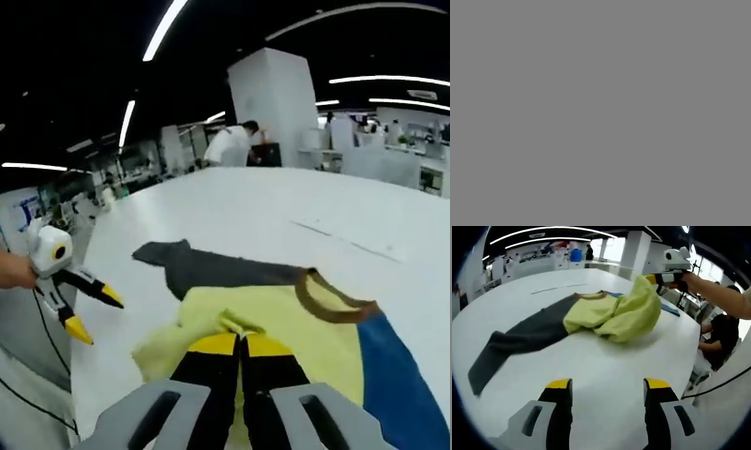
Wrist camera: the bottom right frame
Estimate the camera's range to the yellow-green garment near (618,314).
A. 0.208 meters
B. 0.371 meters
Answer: A
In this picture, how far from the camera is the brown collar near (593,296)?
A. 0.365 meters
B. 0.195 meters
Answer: A
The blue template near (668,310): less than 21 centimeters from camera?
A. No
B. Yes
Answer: A
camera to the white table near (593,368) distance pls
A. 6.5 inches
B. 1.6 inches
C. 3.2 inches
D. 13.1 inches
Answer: A
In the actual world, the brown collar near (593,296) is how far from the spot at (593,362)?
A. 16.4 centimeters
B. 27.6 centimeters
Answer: B
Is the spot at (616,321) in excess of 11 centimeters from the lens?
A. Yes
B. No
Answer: A
